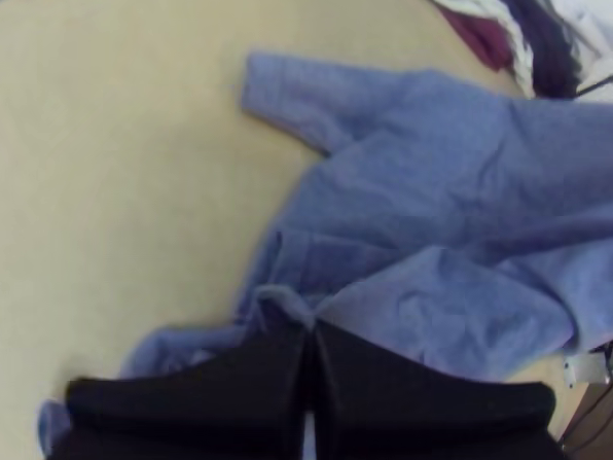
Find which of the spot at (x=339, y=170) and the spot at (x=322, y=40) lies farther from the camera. The spot at (x=322, y=40).
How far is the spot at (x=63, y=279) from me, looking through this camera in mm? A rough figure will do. 181 mm.
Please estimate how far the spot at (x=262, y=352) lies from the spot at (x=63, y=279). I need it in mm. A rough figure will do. 177 mm.
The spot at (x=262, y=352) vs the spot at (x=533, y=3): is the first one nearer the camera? Yes.
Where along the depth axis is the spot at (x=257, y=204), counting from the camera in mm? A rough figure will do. 238 mm.
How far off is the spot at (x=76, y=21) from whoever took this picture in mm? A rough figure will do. 209 mm.
